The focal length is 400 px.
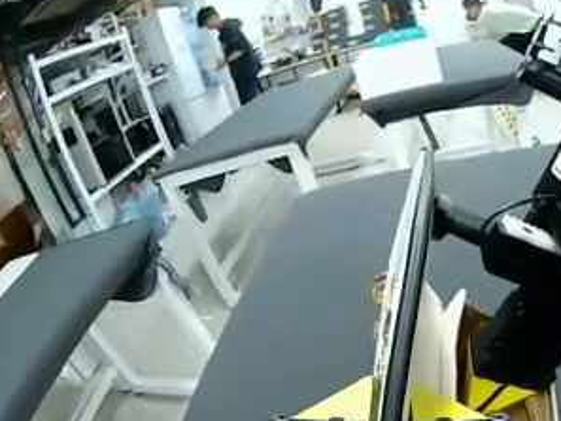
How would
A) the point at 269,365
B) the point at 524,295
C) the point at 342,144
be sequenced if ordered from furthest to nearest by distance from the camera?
the point at 342,144
the point at 269,365
the point at 524,295

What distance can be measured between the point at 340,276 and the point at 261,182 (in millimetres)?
3072

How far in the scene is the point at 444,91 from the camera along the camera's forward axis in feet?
4.474

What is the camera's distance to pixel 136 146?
4.031m

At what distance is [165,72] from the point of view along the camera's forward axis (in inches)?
188.47

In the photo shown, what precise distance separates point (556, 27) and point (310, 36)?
19.675ft

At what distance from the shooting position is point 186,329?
126.9cm

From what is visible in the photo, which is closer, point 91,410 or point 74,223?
point 91,410

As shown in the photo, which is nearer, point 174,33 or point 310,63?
point 174,33

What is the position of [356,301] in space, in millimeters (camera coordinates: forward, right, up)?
(490, 93, -114)

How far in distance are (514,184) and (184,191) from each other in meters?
1.453

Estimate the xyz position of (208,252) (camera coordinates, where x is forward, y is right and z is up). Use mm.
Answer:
(1861, -342, -188)

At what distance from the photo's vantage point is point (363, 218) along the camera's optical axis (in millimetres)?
678

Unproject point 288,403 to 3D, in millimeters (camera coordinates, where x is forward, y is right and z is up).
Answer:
(388, -1, -200)

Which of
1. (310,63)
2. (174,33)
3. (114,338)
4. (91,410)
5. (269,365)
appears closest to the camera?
(269,365)

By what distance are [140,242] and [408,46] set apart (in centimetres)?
124.7

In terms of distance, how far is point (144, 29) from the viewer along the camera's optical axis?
15.483ft

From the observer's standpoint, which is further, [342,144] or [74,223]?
[342,144]

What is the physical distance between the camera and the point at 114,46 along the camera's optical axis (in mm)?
4245

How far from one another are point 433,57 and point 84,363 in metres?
2.104

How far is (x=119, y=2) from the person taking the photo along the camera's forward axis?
16.363 ft

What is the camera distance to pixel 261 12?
581.2 cm

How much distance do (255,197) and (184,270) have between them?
3.082 feet
